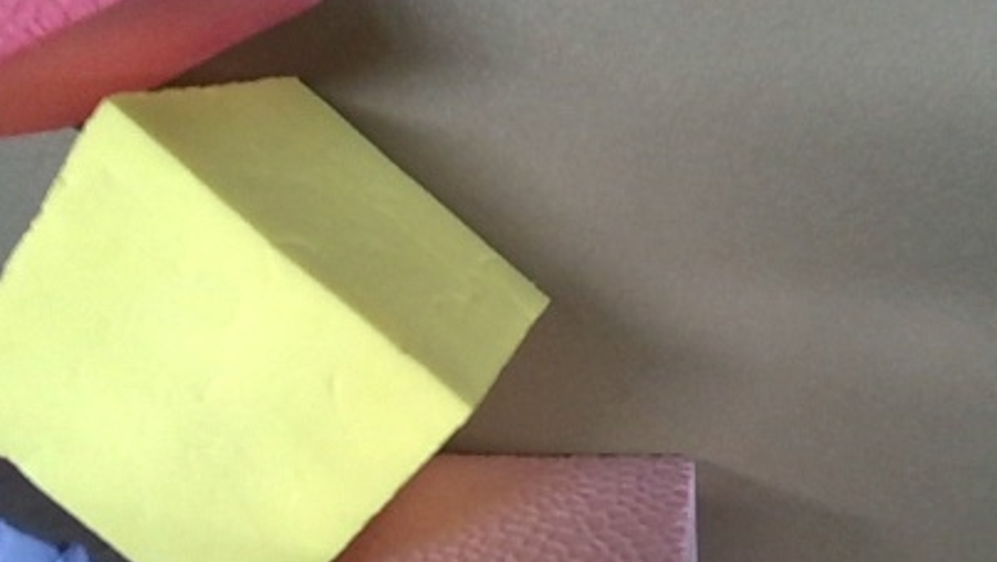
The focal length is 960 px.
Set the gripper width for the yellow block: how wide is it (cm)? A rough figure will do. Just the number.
6
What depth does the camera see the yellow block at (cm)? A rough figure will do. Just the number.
13
